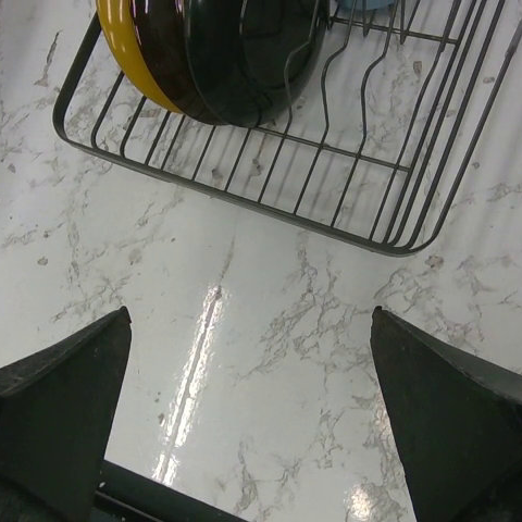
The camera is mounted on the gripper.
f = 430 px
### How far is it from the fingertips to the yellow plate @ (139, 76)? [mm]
221 mm

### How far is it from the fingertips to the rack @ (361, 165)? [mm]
237 mm

